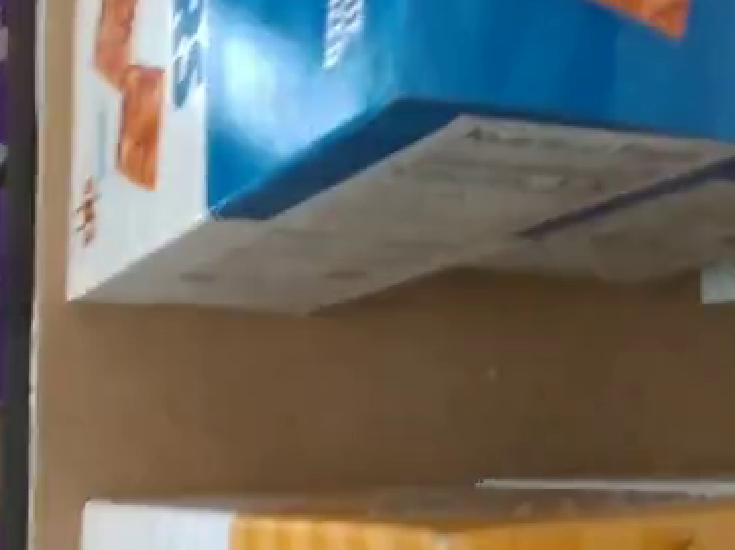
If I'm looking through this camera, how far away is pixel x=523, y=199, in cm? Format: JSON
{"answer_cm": 20.1}
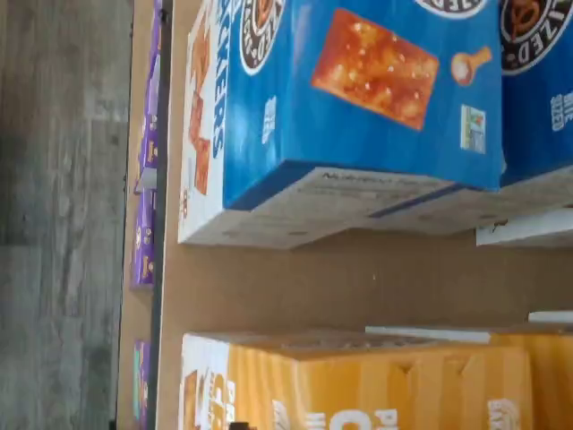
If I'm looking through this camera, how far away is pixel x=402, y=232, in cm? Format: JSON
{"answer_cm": 39.0}
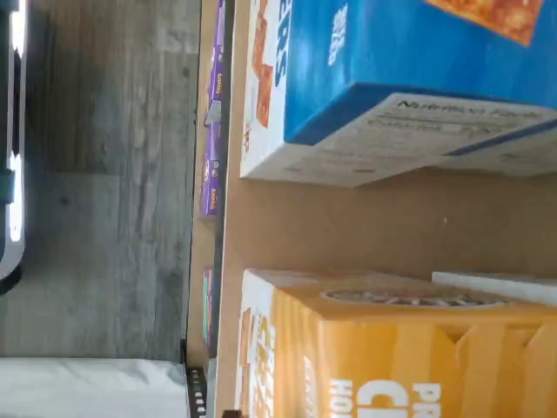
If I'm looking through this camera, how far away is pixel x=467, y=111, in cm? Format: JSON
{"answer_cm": 13.3}
